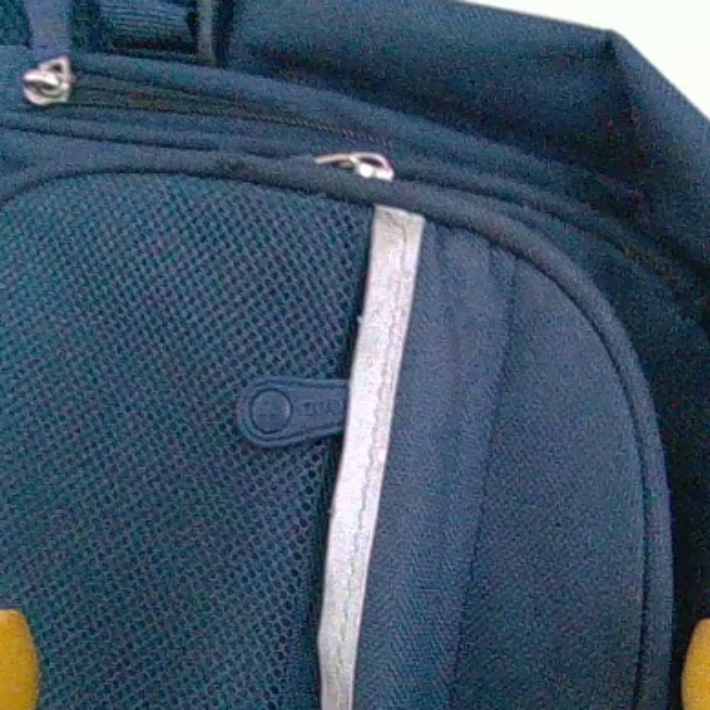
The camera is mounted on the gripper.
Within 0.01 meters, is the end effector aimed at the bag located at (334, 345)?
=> No.
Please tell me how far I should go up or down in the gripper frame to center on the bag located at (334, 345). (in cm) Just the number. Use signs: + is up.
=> 2.0
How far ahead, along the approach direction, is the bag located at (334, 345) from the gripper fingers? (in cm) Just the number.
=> 5.7
